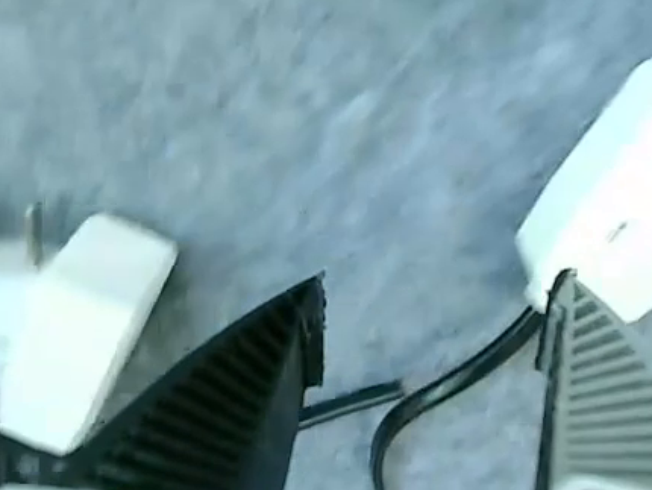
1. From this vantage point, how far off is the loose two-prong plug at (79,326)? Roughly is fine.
about 178mm
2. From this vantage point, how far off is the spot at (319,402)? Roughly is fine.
about 202mm
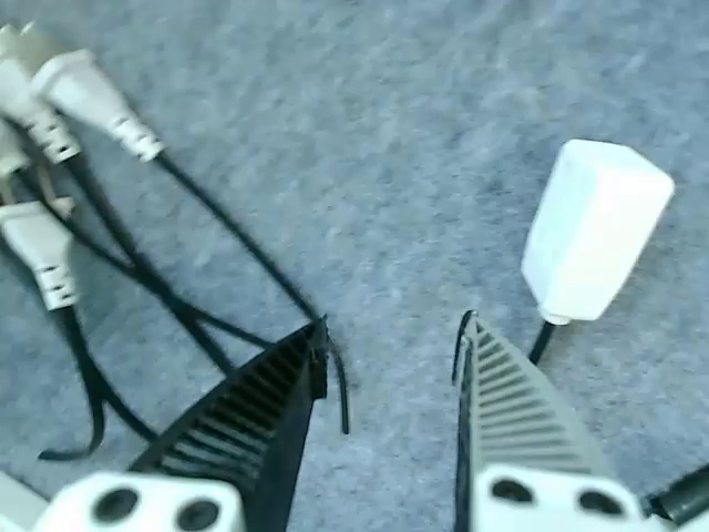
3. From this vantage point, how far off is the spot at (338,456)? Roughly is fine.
about 214mm
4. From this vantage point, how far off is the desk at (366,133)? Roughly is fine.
about 168mm
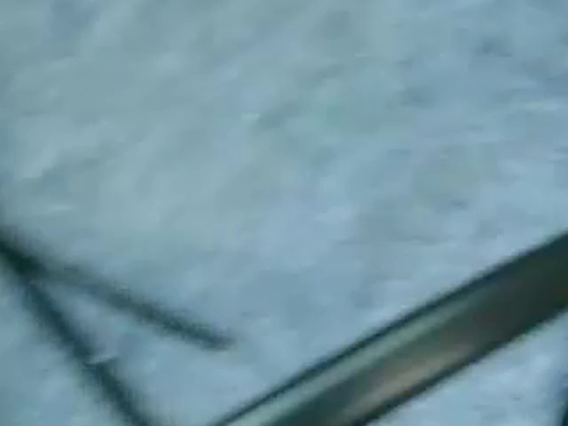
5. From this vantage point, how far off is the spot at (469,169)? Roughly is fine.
about 186mm
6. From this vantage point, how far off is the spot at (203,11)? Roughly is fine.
about 195mm
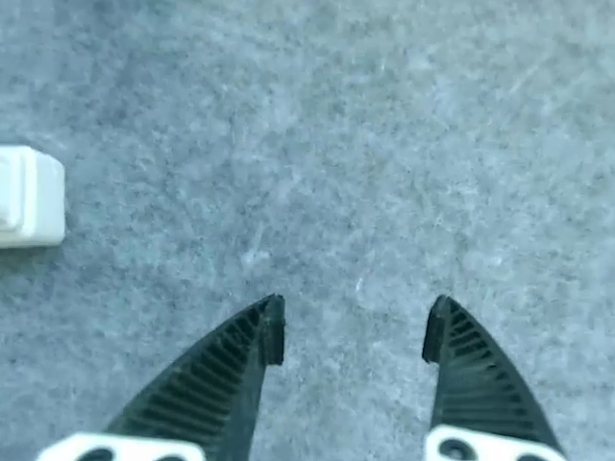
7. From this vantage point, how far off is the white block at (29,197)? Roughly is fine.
about 133mm
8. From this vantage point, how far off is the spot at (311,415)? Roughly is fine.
about 142mm
